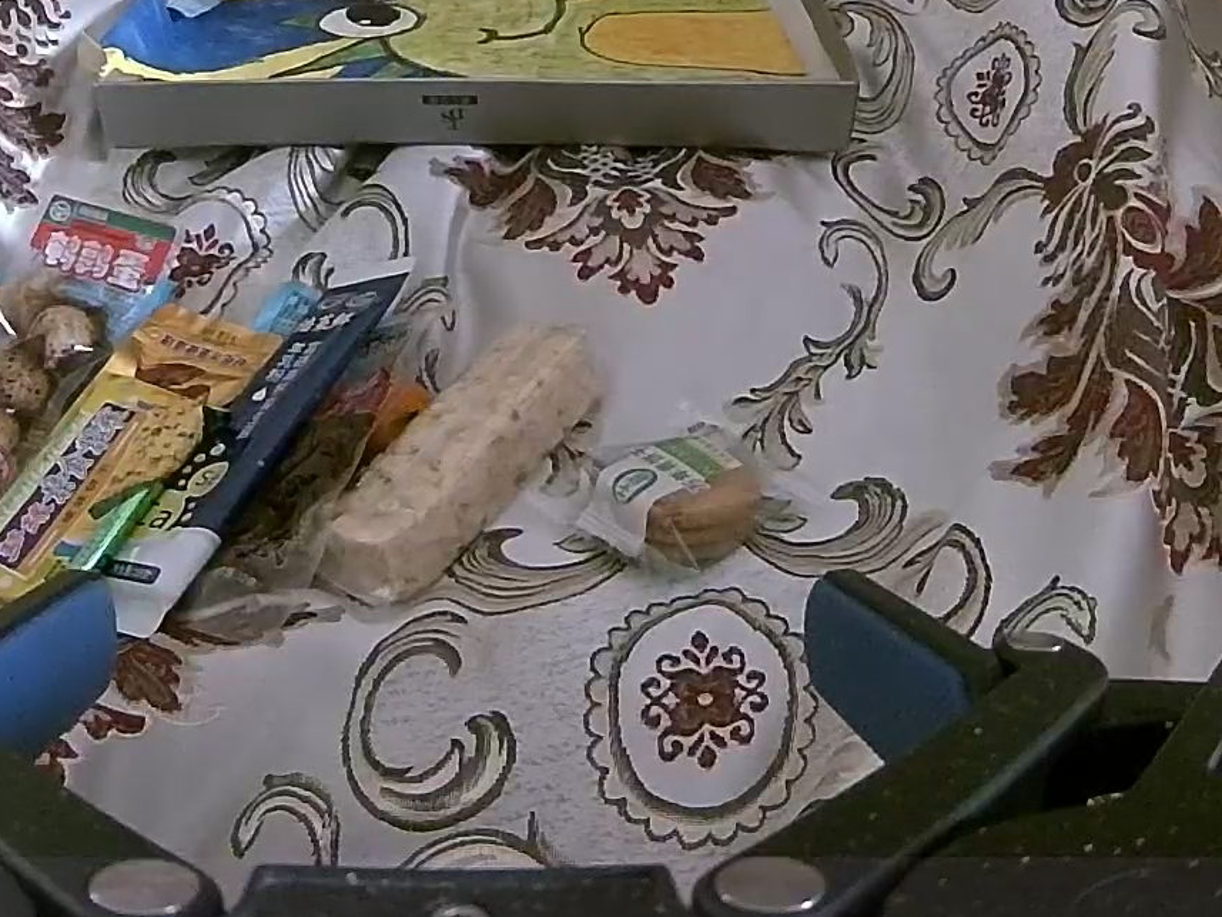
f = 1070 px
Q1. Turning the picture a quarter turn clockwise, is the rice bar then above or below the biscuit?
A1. Above.

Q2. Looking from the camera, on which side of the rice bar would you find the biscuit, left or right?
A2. Right.

